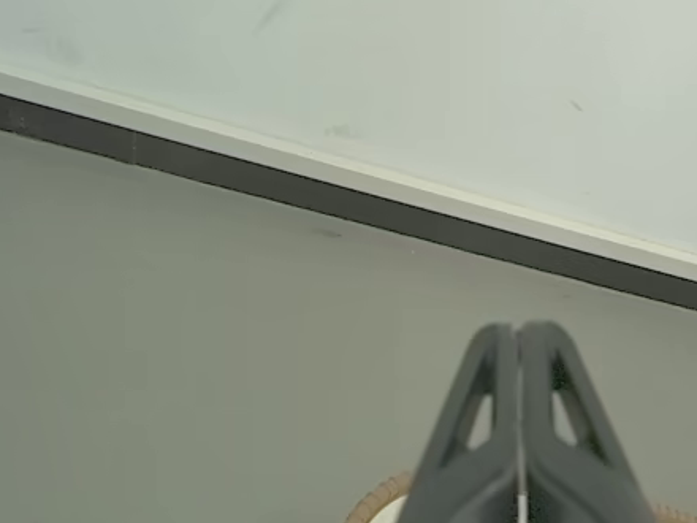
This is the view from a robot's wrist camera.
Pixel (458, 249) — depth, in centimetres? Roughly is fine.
83

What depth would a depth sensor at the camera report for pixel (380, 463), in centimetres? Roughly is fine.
62

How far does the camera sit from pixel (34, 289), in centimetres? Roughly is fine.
69

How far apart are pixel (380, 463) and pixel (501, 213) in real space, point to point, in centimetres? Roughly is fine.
30

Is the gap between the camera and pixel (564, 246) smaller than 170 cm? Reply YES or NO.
YES.

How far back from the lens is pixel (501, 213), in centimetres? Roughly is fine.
78

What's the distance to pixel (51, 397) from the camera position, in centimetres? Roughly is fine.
62

